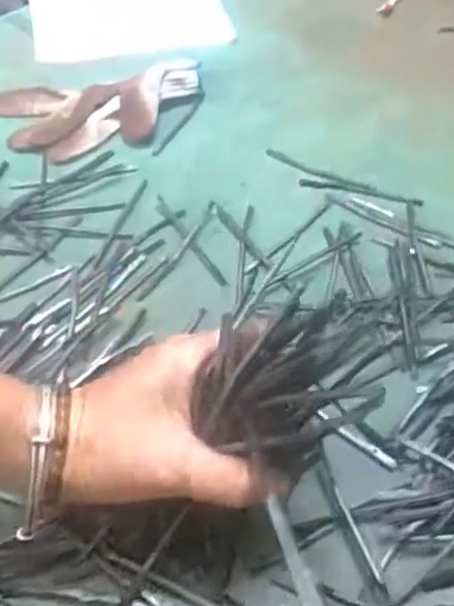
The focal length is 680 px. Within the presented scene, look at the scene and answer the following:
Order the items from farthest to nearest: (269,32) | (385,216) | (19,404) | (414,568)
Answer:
(269,32), (385,216), (414,568), (19,404)

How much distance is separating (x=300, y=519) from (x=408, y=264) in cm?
20.0

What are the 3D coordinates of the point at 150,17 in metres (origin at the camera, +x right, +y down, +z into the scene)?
(-0.097, -0.357, 0.820)

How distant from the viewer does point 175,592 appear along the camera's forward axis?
1.113 feet

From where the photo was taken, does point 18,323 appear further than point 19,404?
Yes

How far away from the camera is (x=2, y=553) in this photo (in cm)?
34.9

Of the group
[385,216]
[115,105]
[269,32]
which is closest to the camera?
[385,216]

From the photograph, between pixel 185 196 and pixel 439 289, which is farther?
pixel 185 196

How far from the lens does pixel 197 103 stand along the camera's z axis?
1.976 feet

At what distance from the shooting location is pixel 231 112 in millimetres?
593

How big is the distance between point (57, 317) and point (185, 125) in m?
0.223

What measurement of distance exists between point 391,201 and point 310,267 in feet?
0.321

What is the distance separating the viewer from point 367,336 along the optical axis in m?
0.434

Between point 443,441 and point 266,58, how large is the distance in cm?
41.6

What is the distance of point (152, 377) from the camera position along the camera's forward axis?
311 mm

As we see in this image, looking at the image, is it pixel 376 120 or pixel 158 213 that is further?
pixel 376 120

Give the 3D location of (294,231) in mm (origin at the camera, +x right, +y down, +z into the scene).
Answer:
(50, -54, 499)

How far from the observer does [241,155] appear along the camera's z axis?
55.5cm

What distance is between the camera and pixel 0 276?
1.546 ft

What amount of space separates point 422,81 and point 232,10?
9.43 inches

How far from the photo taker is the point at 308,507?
361 mm

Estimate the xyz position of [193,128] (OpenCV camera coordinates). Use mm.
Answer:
(-30, -152, 579)

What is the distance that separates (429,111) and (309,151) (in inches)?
5.05
